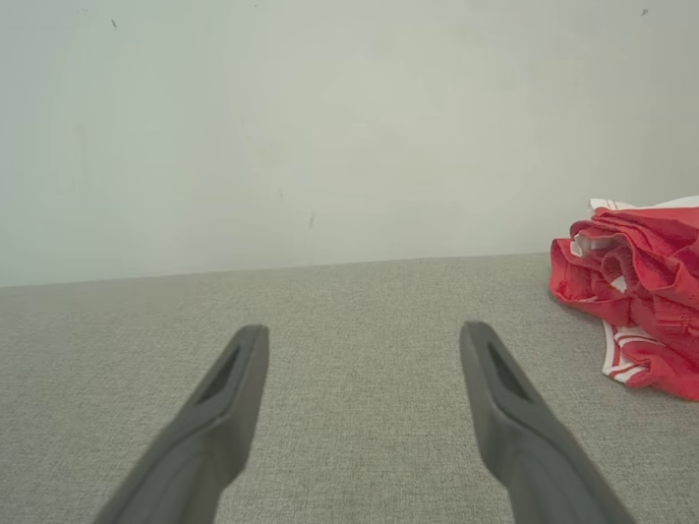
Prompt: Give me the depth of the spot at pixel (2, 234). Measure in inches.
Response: 27.5 in

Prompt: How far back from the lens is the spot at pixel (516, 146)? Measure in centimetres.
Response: 58.3 cm

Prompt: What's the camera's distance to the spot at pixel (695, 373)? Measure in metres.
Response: 0.247 m

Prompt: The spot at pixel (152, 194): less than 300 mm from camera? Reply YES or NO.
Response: NO

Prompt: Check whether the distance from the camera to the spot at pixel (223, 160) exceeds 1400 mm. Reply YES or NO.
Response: NO

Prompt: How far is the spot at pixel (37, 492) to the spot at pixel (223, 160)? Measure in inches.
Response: 18.2 in

